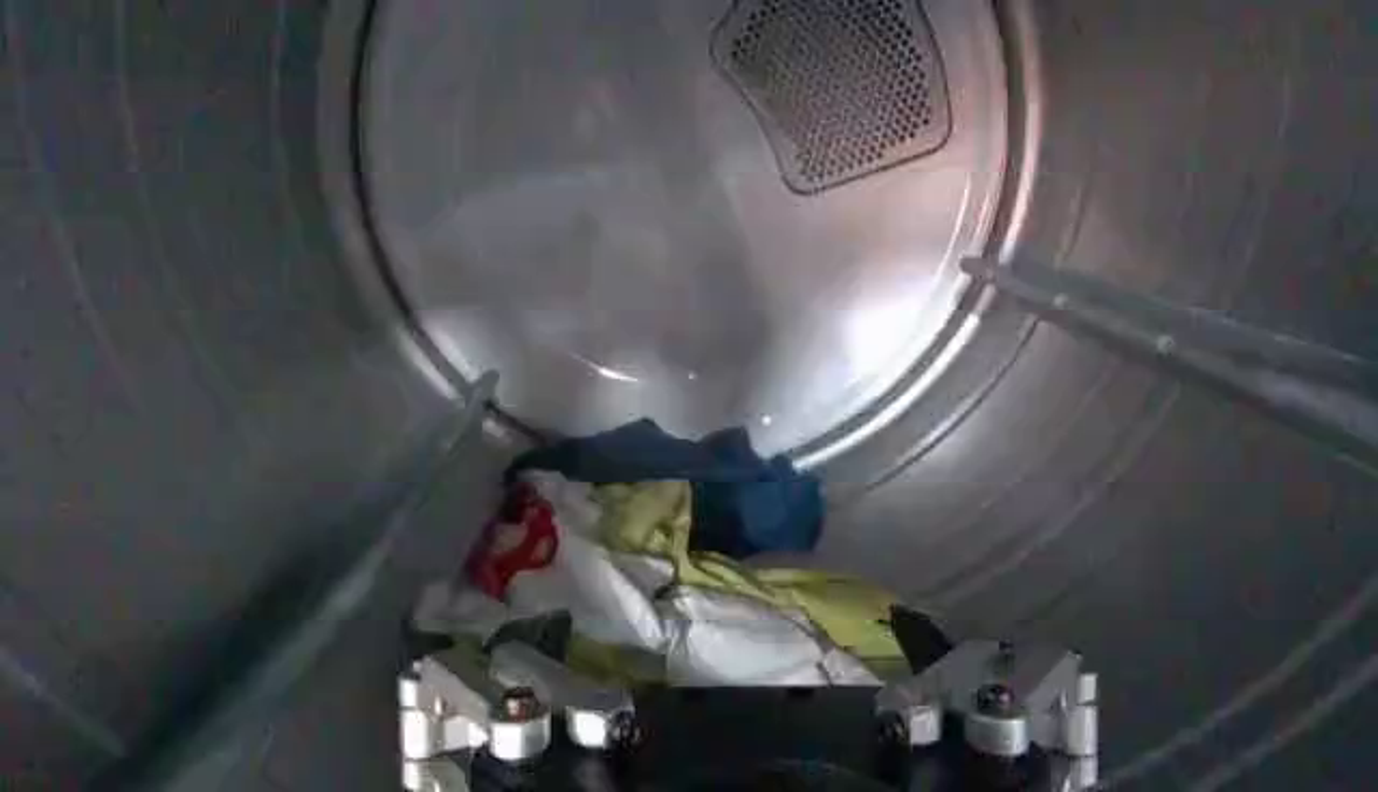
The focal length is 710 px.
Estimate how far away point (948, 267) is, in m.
0.615
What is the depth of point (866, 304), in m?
0.639
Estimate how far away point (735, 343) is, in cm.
68.0
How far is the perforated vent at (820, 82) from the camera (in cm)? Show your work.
Real span: about 15.9 cm
Edges: (749, 106), (937, 43)
Span in pixels = sqrt((937 - 749)^2 + (106 - 43)^2) = 198 px
Depth = focal length * real span / span in pixels = 710 * 15.9 / 198 = 57.0 cm
